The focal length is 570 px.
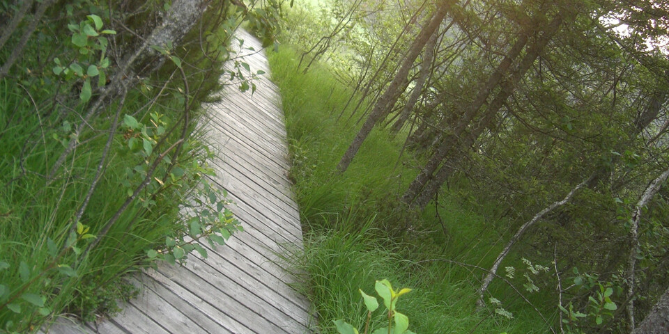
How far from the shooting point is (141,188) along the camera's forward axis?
264 centimetres

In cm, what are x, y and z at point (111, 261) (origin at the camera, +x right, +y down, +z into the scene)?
(-107, 45, 270)

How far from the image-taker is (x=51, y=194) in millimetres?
2756

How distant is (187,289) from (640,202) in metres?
3.13

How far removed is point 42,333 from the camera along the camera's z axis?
2.21 metres

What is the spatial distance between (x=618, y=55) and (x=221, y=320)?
413 cm

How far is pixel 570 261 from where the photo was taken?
580 cm

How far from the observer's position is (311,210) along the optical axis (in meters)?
5.14

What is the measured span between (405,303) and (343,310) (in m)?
0.43

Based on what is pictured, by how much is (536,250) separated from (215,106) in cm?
384

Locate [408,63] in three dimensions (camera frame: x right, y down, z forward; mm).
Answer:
(811, -1131, 6191)

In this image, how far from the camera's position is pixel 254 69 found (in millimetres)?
8992

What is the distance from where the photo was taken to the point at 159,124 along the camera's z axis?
10.1 ft

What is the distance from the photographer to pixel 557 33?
5.15 metres

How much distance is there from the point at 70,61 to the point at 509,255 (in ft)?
16.2

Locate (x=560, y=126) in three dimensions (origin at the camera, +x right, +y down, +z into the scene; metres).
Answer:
(2.03, -0.36, 5.09)

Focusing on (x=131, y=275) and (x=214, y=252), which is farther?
(x=214, y=252)

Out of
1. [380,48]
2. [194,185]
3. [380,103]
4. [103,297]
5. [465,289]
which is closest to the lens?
[103,297]

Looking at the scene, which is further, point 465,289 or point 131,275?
point 465,289

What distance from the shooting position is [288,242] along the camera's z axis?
427 centimetres

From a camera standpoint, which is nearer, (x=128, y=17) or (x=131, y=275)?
(x=131, y=275)

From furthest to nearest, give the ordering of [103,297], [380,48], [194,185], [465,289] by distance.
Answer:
1. [380,48]
2. [465,289]
3. [194,185]
4. [103,297]

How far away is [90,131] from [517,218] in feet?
13.4
